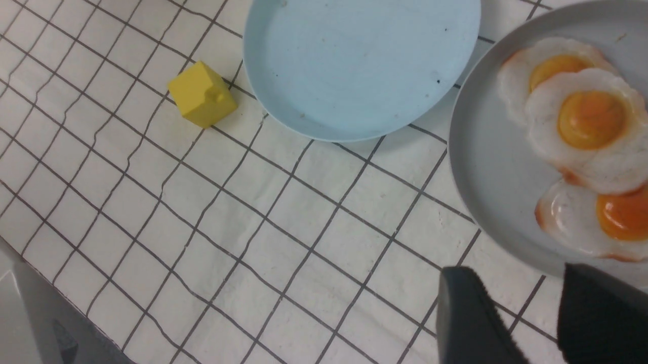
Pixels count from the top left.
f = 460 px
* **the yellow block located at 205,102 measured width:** 0.044 meters
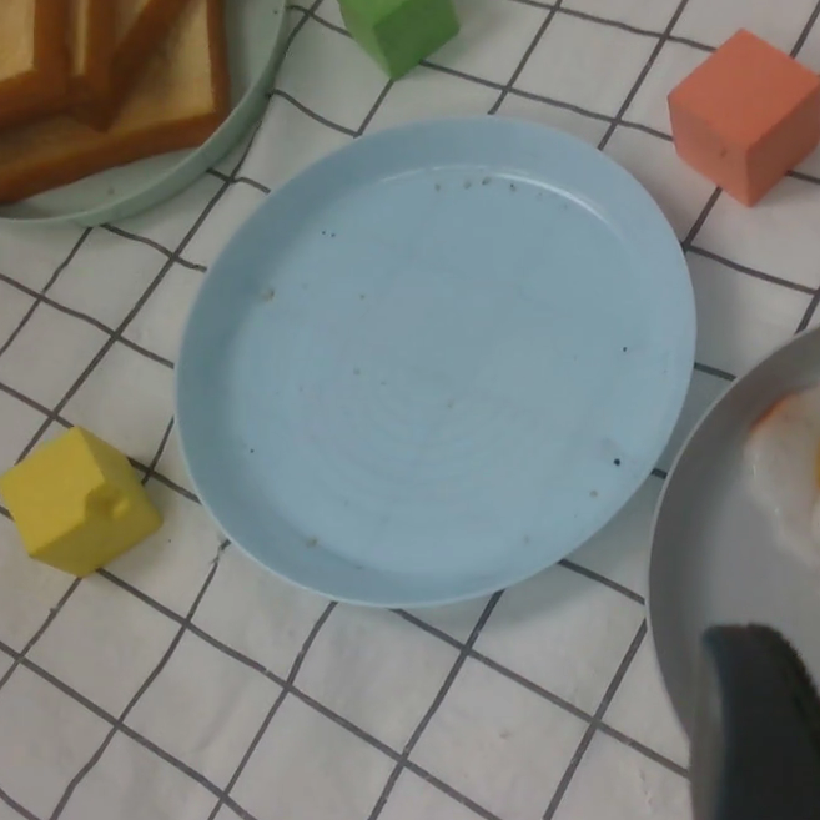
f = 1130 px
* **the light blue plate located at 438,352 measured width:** 0.188 meters
